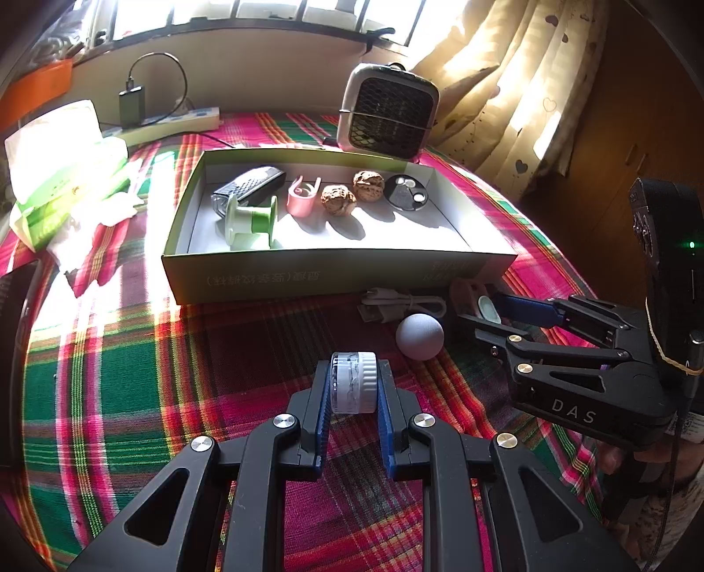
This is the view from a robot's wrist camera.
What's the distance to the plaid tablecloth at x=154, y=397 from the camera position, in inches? 3.8
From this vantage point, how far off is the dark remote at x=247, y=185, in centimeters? 17.6
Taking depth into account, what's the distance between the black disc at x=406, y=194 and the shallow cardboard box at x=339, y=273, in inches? 5.7
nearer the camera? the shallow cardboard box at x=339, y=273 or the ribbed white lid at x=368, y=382 ribbed white lid
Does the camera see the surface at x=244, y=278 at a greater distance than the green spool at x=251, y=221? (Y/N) N
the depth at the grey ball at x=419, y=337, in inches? 5.2
